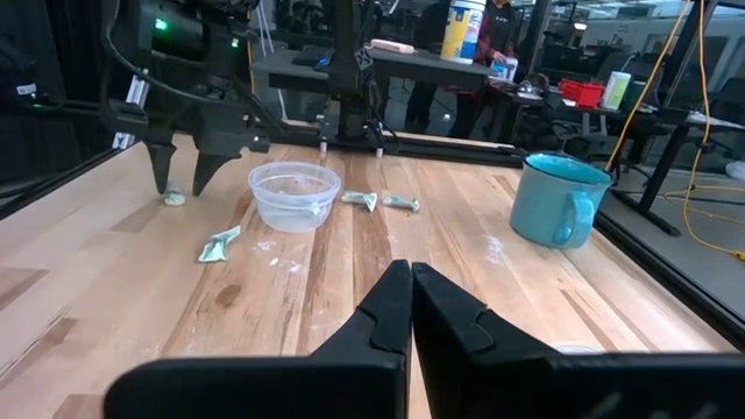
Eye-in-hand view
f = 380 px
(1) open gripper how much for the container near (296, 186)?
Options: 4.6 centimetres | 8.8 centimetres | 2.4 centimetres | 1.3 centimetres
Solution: 8.8 centimetres
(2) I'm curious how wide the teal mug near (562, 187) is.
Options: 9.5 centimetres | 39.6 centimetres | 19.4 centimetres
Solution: 9.5 centimetres
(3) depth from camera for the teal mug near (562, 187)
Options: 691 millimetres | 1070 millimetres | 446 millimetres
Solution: 446 millimetres
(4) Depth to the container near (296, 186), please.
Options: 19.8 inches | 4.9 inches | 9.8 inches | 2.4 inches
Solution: 19.8 inches
